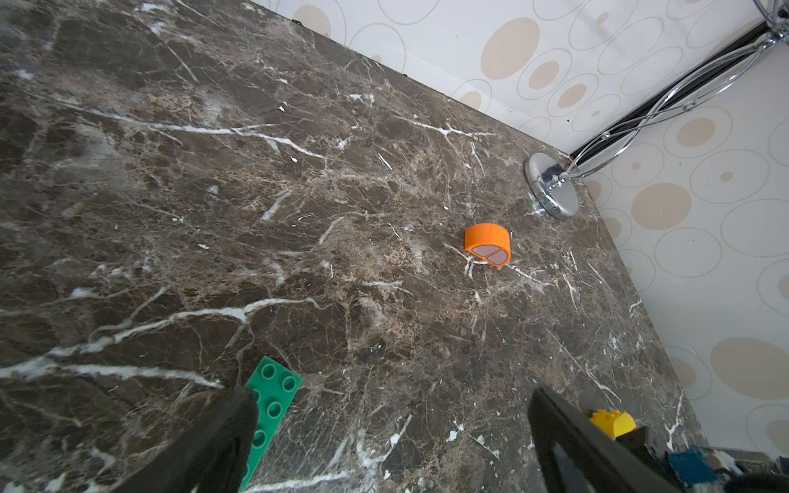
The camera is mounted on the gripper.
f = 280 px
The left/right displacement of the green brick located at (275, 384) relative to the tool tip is 7.7 centimetres left.
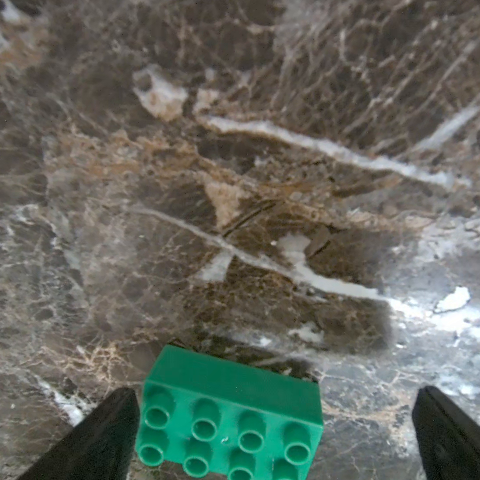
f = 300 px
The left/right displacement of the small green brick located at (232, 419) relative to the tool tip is 1.4 centimetres left.
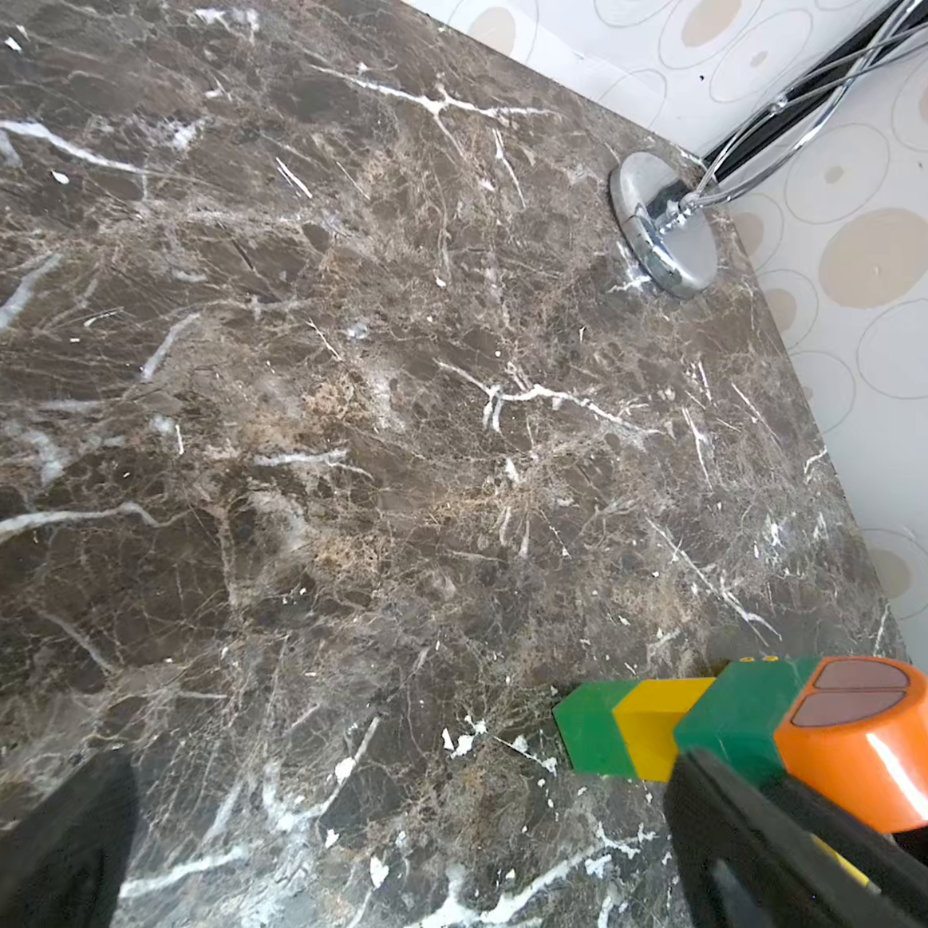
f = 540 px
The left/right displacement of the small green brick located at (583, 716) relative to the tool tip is 9.4 centimetres right.
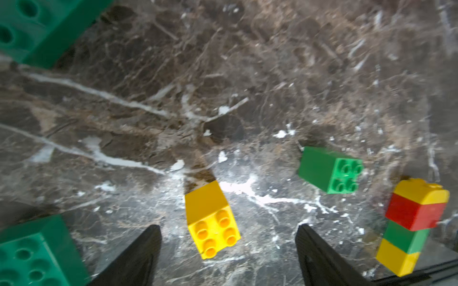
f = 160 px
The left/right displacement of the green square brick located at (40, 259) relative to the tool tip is 12.1 centimetres left.
